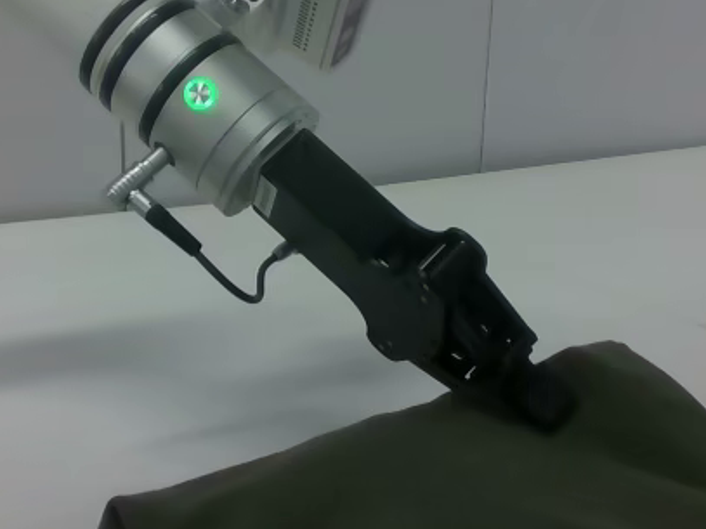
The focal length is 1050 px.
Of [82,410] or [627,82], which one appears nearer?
[82,410]

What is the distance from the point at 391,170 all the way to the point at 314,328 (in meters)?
0.45

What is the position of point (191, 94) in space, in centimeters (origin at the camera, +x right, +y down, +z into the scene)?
(-7.3, -7.7, 47.0)

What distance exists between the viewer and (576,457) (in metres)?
0.43

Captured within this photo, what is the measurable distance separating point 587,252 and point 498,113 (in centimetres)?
33.0

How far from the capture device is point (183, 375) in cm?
55.6

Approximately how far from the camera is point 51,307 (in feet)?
2.13

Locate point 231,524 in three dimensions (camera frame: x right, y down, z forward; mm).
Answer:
(-42, 89, 361)

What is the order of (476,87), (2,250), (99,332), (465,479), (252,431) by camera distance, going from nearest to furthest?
1. (465,479)
2. (252,431)
3. (99,332)
4. (2,250)
5. (476,87)

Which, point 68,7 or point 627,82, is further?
point 627,82

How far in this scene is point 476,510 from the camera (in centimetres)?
38.9

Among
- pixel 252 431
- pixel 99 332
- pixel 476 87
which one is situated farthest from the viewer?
pixel 476 87

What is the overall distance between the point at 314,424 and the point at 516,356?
0.346 ft

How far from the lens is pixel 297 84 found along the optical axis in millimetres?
967

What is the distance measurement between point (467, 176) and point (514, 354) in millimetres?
639

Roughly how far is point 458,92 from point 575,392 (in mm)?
660

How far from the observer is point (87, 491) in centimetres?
43.3

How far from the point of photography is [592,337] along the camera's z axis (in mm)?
630

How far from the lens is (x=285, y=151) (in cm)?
47.5

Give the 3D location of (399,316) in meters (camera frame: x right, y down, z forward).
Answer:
(0.020, 0.023, 0.463)

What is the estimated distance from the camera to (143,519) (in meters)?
0.36

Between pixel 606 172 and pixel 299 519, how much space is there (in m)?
0.82

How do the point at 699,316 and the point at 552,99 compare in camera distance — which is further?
the point at 552,99
